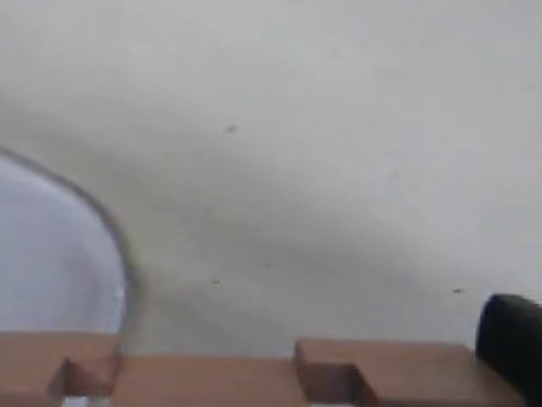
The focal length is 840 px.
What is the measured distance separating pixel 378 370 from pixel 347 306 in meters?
0.111

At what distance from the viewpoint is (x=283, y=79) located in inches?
8.64

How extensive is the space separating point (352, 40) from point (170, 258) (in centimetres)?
7.4

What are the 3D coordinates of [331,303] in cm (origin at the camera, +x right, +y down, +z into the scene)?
(1.6, 2.6, 22.7)

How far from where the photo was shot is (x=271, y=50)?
218 millimetres

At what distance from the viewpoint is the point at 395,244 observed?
0.227 metres

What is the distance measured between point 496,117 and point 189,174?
3.15 inches

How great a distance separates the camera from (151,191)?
0.220 metres

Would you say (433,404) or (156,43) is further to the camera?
(156,43)

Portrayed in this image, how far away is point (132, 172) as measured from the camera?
0.219m

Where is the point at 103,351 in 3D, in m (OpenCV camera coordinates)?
(-0.024, 0.021, 0.120)

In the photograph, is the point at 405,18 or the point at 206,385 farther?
the point at 405,18

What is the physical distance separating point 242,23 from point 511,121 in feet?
0.240

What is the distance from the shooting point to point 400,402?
108 mm

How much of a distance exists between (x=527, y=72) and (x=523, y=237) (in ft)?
0.139

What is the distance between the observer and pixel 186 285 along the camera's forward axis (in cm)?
22.4

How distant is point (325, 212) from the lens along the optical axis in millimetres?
224

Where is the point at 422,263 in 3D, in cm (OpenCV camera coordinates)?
(3.9, 1.6, 22.8)

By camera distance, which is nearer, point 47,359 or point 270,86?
point 47,359

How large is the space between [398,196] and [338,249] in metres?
0.021

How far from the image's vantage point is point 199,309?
0.225m
